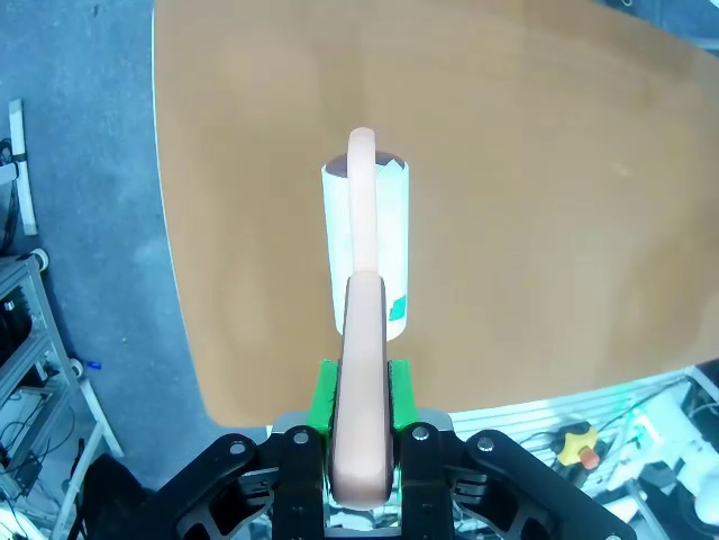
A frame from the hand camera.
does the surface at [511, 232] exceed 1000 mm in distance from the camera no
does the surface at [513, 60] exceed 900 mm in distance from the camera no
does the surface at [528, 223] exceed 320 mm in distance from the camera yes
